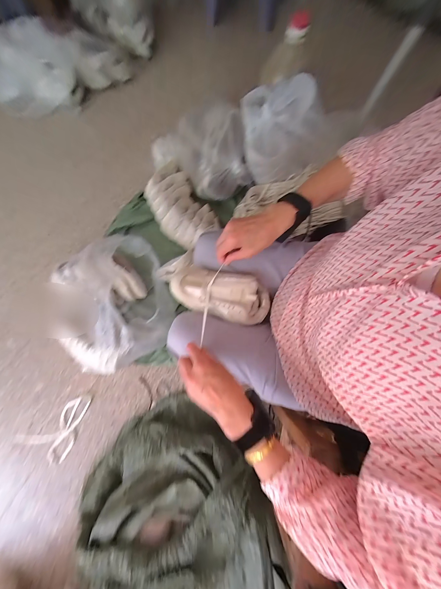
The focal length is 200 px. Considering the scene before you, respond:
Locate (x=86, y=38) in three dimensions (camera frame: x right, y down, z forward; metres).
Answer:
(-0.607, -1.156, 0.896)

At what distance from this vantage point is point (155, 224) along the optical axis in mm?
910

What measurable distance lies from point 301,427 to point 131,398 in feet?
2.12

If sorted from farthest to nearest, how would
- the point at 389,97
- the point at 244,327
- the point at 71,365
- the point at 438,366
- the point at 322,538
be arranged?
1. the point at 389,97
2. the point at 71,365
3. the point at 244,327
4. the point at 322,538
5. the point at 438,366

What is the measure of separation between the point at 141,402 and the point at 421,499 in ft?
2.75

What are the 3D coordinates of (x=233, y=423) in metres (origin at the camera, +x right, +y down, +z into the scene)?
(0.020, 0.189, 0.292)

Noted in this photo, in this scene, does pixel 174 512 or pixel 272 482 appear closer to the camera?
pixel 272 482

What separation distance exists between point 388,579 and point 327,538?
5.4 centimetres

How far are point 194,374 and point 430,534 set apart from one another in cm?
28.2

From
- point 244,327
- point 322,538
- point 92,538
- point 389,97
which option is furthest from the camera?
point 389,97

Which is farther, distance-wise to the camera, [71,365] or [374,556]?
[71,365]

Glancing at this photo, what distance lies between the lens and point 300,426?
0.48 meters

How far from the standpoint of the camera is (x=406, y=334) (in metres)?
0.20

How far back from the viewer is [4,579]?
66.8cm

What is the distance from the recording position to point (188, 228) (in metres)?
0.84

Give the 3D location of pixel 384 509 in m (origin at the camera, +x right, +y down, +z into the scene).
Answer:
(0.172, 0.225, 0.208)

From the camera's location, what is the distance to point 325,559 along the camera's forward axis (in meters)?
0.22

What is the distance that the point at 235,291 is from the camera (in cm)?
41.9

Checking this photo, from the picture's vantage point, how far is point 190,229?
2.729ft

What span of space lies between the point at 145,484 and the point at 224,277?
662 mm

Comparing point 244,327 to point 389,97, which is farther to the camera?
point 389,97

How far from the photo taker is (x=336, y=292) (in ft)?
0.92

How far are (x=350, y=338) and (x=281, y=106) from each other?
3.213 ft
